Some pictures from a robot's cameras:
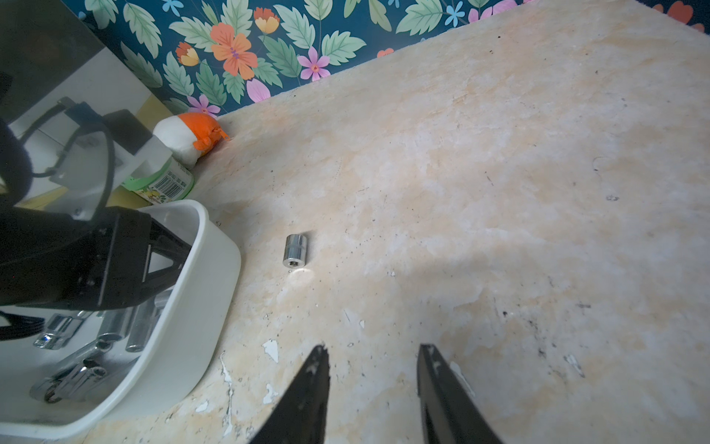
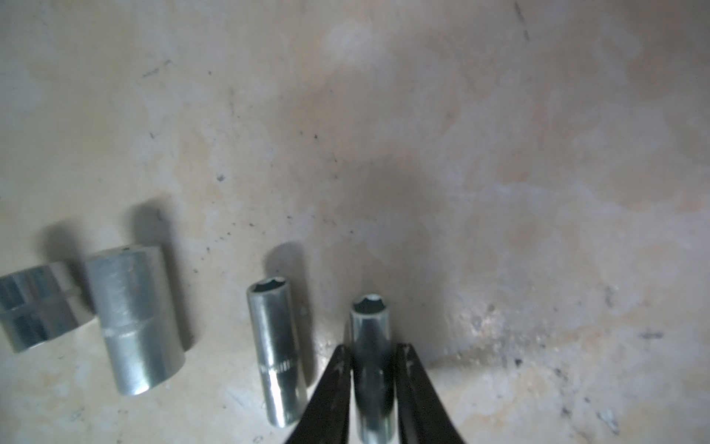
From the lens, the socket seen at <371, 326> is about 8.2 cm away.
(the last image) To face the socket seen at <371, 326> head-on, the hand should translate 0.2 cm to the right and 2.1 cm up.
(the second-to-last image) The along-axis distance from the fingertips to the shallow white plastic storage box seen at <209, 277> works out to 10.1 cm.
